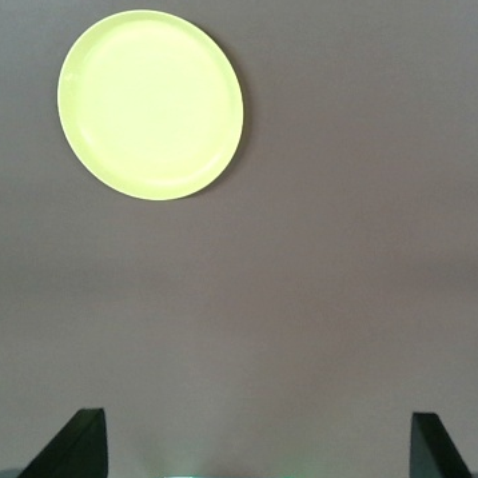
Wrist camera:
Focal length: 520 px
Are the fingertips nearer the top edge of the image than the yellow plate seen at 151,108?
no
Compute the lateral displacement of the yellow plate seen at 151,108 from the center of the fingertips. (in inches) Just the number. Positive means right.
-5.4
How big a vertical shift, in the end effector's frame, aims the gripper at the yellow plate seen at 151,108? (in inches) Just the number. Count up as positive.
+5.8
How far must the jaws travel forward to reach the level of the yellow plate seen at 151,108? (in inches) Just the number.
15.2
